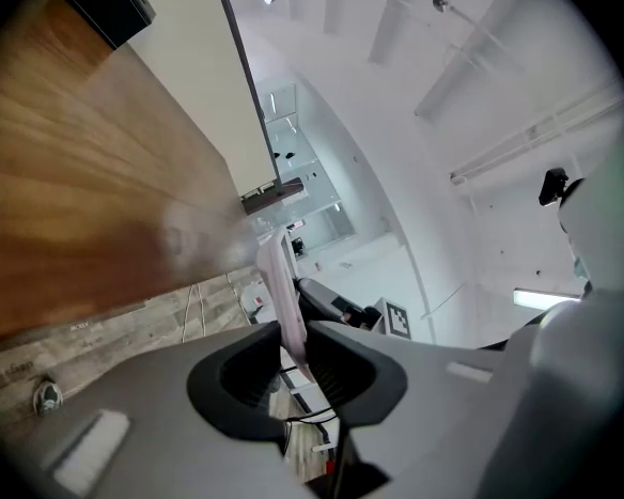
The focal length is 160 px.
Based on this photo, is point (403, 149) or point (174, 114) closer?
point (174, 114)

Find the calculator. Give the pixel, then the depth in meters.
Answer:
[277,276], 0.111 meters

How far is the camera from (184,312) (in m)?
0.88

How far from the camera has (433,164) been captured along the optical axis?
1.98 meters

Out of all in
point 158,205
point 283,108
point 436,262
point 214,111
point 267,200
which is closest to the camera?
point 158,205

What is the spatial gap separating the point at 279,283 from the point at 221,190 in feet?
1.76

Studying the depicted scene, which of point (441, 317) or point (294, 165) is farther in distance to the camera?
point (294, 165)

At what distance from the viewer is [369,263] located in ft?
6.87

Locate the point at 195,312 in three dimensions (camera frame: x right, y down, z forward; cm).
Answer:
(-86.0, 48.0, 98.2)

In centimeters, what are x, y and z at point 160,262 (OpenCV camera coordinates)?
(-18.6, 1.7, 15.2)

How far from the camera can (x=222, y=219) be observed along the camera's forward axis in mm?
414

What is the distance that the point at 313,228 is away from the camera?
13.377 ft

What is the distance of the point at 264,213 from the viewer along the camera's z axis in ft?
12.49

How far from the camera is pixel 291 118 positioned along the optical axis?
3474 mm

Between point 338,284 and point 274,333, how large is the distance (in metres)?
2.08

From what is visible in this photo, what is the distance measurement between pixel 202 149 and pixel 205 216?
335 mm

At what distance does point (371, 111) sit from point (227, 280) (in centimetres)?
317.3

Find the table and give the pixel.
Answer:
(66, 188)

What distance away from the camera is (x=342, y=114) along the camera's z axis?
199.2 centimetres
